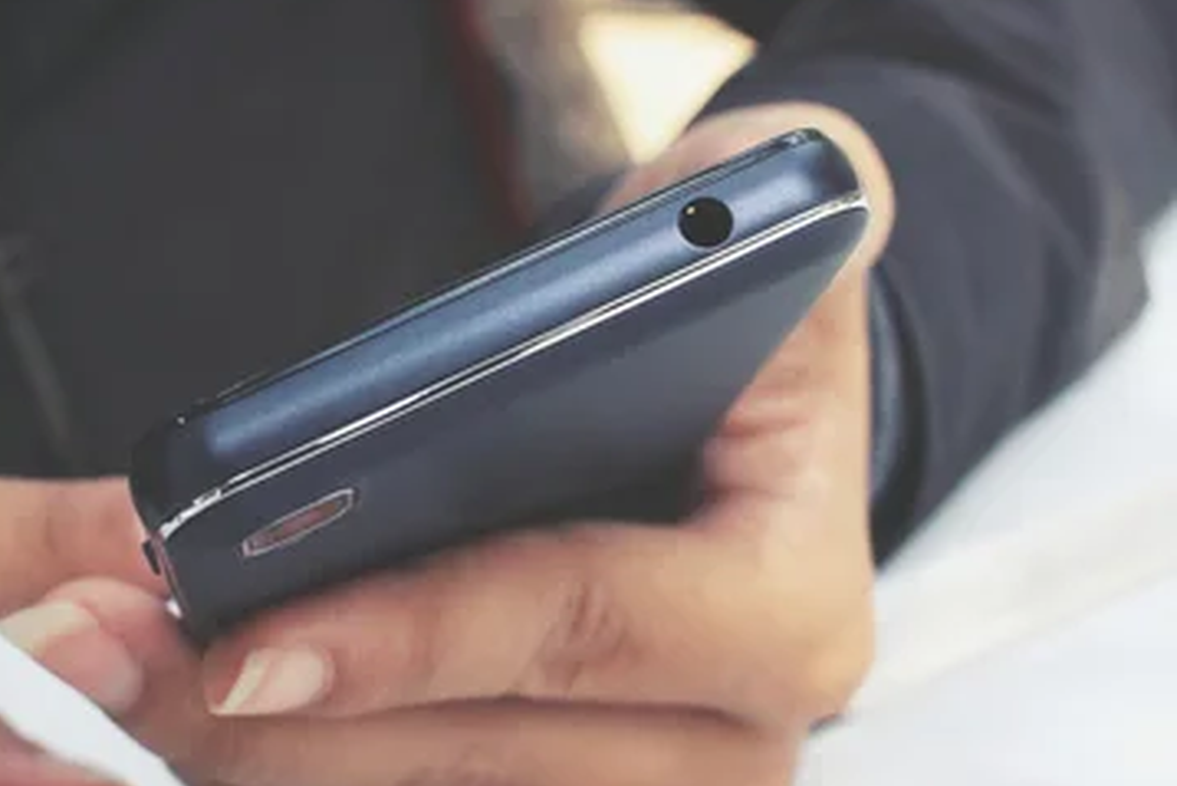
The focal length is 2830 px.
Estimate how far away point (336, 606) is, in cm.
27.8
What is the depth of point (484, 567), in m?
0.29
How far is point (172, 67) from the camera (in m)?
0.48
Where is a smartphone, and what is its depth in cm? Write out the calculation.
Position in the image: (501, 396)
Opposite edges: (152, 560), (863, 212)
Apparent span = √((863 − 152)² + (560 − 212)²) = 792 px
Actual span ≈ 7.0 cm
Depth = focal length × actual span ÷ apparent span = 2830 × 7.0 ÷ 792 = 25.0 cm
